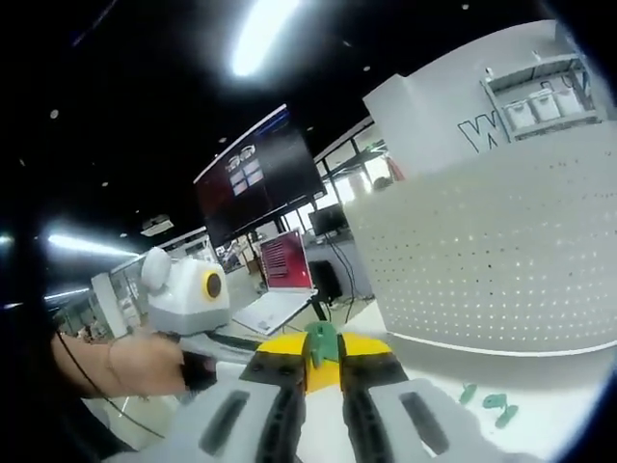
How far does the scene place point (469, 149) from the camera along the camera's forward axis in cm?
188.7

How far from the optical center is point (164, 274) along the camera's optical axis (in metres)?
0.13

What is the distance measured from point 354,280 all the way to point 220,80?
9.589ft

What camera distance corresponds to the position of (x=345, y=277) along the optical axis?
2762 mm

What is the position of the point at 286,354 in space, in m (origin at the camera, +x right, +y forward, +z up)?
(-0.015, 0.076, -0.050)

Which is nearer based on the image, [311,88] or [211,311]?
[211,311]

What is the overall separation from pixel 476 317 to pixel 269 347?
380 millimetres

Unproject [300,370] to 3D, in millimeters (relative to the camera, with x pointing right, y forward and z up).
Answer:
(-8, 65, -50)

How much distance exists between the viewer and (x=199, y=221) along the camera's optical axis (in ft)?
15.99

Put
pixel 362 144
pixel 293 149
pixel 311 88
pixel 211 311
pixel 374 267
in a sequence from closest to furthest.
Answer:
1. pixel 211 311
2. pixel 374 267
3. pixel 293 149
4. pixel 311 88
5. pixel 362 144

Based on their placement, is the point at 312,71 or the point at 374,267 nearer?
the point at 374,267

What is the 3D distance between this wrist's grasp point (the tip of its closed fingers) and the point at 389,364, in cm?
6.2

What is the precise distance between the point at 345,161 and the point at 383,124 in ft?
5.95

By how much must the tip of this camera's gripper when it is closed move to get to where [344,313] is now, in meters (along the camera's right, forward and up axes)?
(0.272, 2.223, -0.866)

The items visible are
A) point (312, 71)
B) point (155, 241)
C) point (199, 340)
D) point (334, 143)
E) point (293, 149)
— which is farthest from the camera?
point (155, 241)

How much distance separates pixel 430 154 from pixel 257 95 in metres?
2.30

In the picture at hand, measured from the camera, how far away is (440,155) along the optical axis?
2.17m

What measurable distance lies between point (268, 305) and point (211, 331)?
0.69 metres

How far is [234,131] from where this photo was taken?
2.47 m

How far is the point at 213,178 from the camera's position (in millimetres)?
766

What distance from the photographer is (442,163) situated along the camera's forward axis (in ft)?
7.21

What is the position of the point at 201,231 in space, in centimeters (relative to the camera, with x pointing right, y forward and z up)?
(-332.9, 494.5, 17.0)

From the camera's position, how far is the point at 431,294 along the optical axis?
13.84 inches

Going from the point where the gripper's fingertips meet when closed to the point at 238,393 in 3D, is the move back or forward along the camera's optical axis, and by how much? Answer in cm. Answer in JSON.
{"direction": "back", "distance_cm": 8.0}

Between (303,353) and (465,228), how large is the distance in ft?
0.97

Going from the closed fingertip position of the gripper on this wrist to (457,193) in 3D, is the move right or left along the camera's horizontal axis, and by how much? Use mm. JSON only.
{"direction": "right", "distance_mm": 190}
